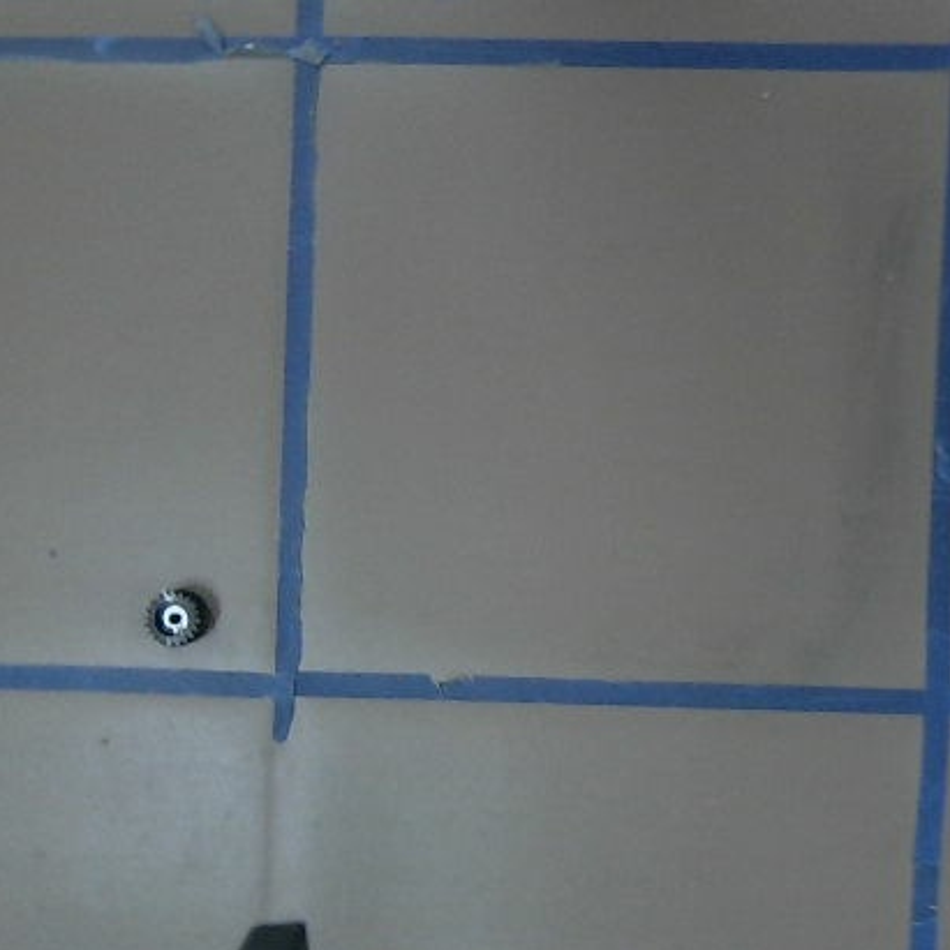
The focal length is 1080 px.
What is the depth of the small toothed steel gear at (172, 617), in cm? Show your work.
True size: about 2.4 cm
Edges: (146, 617), (211, 617)
Size in pixels = 211 - 146 = 65 px
Distance = focal length * true size / size in pixels = 1080 * 2.4 / 65 = 39.9 cm
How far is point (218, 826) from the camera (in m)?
0.413
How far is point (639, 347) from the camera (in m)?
0.401
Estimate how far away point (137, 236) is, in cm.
40.4
